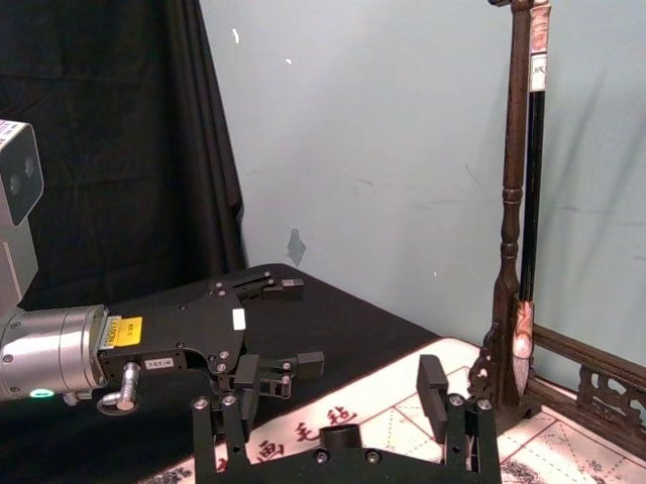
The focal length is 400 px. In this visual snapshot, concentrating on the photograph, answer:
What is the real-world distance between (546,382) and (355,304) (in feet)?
0.906

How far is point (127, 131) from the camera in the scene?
82.5 centimetres

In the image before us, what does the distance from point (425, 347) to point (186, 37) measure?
783mm

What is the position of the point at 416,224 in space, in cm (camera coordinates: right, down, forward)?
(12.0, -2.2, 49.9)

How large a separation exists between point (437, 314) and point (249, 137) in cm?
53.5

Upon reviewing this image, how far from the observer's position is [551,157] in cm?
34.9

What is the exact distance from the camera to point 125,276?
854 mm

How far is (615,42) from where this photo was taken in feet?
0.966

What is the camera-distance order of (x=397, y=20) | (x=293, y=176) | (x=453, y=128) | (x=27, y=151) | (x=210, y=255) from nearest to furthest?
1. (x=27, y=151)
2. (x=453, y=128)
3. (x=397, y=20)
4. (x=293, y=176)
5. (x=210, y=255)

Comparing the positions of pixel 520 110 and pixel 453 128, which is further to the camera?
pixel 453 128

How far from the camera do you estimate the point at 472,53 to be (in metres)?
0.389

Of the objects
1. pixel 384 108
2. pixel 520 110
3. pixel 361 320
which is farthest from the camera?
pixel 361 320

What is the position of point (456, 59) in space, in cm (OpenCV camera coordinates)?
(14.0, -18.7, 40.5)

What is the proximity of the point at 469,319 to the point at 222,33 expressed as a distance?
2.458 ft

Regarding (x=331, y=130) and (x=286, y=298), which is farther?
(x=331, y=130)

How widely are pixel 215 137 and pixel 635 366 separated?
839 mm

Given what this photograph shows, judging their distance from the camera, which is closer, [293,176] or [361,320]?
[361,320]

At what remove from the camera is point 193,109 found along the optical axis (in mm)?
852

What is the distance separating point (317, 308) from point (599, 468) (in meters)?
0.375

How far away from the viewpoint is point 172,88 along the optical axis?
2.836ft

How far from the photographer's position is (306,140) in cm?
66.0

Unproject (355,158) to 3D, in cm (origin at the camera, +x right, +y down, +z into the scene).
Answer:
(5.0, -11.9, 56.6)

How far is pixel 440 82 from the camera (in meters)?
0.426
